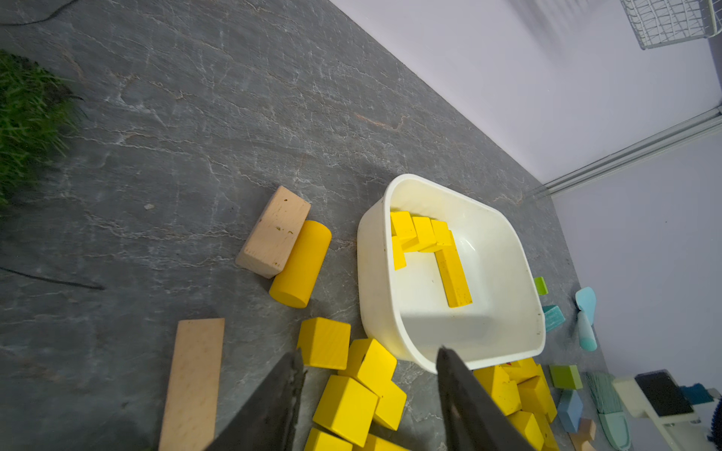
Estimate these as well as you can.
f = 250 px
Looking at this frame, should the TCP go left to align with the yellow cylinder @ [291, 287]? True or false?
true
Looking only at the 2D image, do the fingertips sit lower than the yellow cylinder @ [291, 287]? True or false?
True.
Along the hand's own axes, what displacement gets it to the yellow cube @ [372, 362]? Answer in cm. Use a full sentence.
It's 0.7 cm right, 9.1 cm down and 6.6 cm forward in the gripper's frame.
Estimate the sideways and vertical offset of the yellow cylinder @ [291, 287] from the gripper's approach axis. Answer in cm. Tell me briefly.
Go 5.2 cm left and 3.3 cm down.
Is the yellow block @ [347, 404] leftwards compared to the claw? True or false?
true
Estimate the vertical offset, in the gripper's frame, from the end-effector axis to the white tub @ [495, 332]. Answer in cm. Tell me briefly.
Move the gripper 18.6 cm down.
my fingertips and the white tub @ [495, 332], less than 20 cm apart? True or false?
false
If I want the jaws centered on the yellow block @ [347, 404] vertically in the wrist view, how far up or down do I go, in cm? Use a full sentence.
In the eye-in-hand camera, the up/down gap between the gripper's aim and the yellow block @ [347, 404] is 9.5 cm down.
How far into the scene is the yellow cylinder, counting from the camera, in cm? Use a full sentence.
In this image, the depth of the yellow cylinder is roughly 18.2 cm.
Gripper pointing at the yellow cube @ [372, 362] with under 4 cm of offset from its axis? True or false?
false
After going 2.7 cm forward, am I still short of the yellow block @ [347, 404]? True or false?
true
